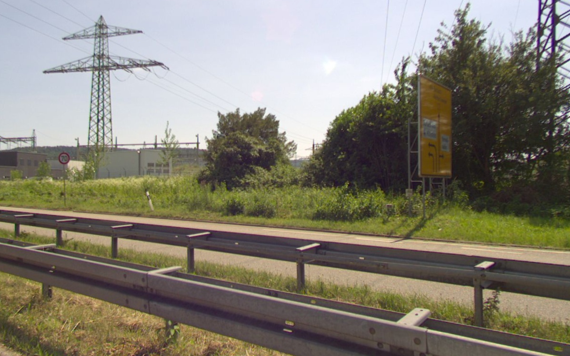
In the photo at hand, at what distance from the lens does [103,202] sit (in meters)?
28.1

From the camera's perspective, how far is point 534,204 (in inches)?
824

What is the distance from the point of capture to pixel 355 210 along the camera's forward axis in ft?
58.1

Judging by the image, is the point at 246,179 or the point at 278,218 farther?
the point at 246,179

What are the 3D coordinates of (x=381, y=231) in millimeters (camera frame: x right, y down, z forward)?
(3074, 1683, 15953)

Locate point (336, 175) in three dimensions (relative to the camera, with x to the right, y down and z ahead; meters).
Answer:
(2.76, -0.12, 26.57)

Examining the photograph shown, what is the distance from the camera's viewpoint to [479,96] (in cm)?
2245

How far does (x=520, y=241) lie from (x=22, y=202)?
1203 inches

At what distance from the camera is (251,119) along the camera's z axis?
3520 centimetres

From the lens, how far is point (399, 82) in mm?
24846

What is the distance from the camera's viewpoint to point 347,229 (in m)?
16.5

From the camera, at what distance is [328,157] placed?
27.9m

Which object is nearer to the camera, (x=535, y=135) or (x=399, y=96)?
(x=535, y=135)

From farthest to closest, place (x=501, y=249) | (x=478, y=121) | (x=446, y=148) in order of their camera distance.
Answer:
(x=478, y=121), (x=446, y=148), (x=501, y=249)

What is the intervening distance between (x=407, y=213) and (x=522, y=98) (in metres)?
8.17

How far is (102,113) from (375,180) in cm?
4701

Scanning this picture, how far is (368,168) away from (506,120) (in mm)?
6920

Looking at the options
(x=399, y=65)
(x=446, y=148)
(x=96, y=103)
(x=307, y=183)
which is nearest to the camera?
(x=446, y=148)

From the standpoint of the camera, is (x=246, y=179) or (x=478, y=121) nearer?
(x=478, y=121)

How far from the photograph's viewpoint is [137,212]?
22996 mm

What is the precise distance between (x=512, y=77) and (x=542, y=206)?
6.90m

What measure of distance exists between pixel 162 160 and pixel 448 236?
26.6 m

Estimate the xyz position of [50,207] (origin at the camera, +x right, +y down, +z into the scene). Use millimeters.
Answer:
(-14521, 1784, 27999)
